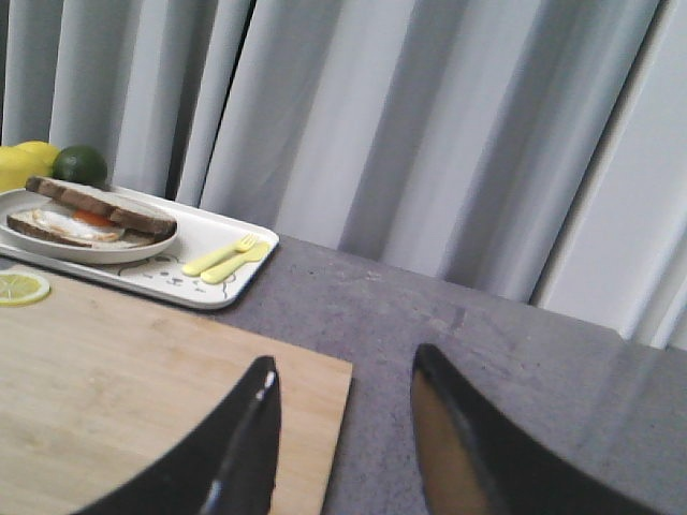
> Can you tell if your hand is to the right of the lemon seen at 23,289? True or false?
true
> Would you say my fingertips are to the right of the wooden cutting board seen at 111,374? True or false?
true
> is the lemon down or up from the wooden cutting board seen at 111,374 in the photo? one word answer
up
